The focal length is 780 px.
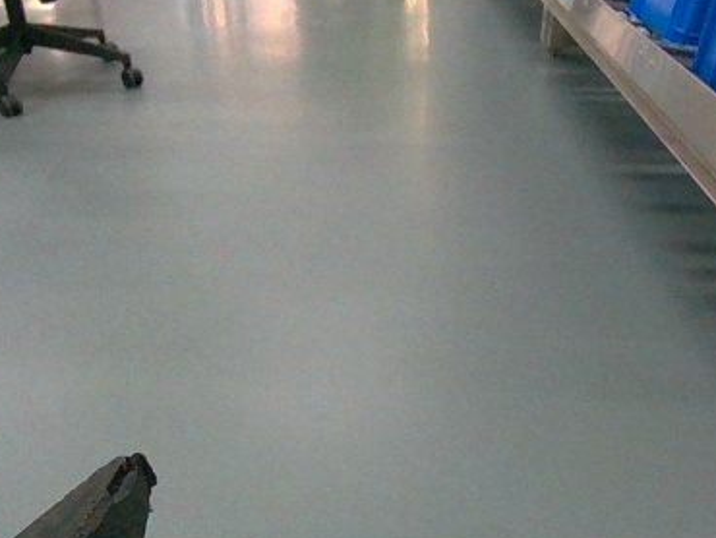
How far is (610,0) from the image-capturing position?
1.521m

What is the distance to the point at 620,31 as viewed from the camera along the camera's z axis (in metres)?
1.334

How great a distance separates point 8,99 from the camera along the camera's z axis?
2.114 metres

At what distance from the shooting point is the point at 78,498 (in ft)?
0.296
